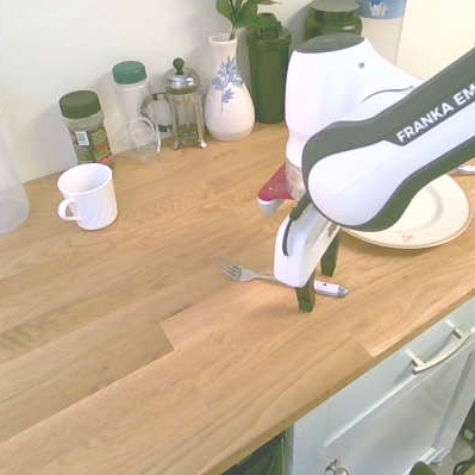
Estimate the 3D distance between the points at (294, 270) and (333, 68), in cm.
21.6
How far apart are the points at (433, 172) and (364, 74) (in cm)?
14.0
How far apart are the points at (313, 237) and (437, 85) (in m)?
0.250
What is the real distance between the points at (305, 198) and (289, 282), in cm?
9.6
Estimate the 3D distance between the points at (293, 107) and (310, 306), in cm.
27.1
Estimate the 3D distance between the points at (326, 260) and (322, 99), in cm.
29.4
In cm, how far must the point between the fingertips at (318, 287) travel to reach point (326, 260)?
4.3
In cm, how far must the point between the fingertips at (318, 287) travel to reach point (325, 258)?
4.3
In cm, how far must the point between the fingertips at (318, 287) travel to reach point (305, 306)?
5.0
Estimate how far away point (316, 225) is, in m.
0.510
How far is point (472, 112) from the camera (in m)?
0.306
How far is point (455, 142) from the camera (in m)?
0.320
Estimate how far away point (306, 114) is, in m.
0.463
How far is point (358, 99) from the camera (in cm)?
45.0
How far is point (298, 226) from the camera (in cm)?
49.9
